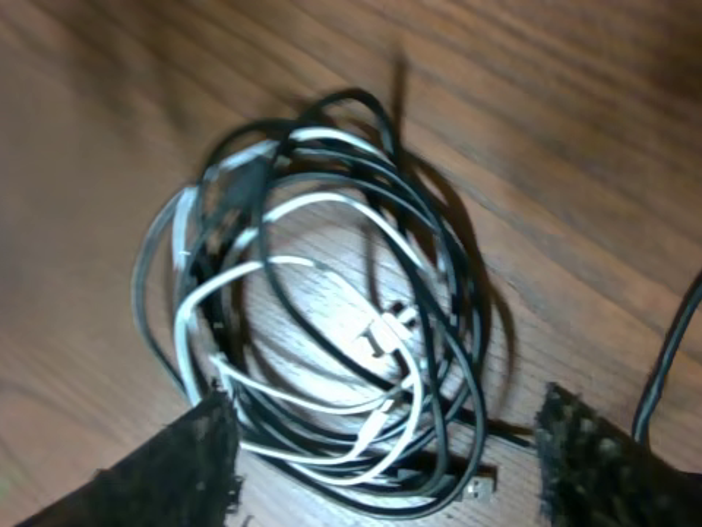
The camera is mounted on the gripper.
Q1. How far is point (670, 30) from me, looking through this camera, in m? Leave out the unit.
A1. 0.141

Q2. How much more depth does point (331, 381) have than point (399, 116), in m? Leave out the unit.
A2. 0.037

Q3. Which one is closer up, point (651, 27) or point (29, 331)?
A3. point (651, 27)

